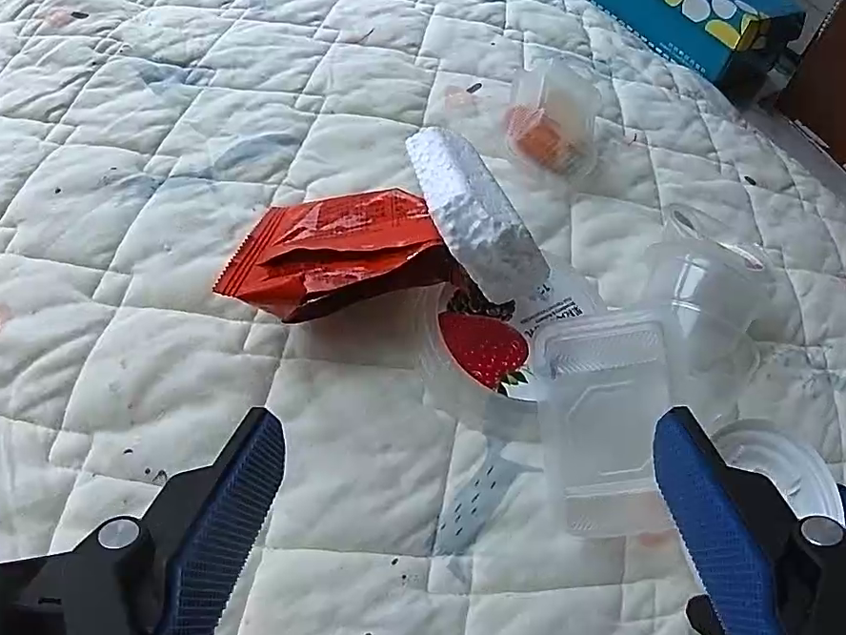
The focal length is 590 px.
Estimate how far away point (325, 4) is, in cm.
40.3
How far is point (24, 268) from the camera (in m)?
0.22
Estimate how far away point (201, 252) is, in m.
0.25
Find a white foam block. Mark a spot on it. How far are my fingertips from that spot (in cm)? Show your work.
Where the fingertips would meet: at (463, 416), depth: about 13.1 cm
White foam block: at (484, 232), depth: about 20.4 cm
Ahead = object depth - fingertip depth = 20.4 - 13.1 = 7.3 cm
Right of the fingertips: about 0.7 cm
Down from the fingertips: about -4.6 cm
Distance = sqrt(ahead^2 + right^2 + down^2) = sqrt(7.3^2 + 0.7^2 + (-4.6)^2) = 8.7 cm
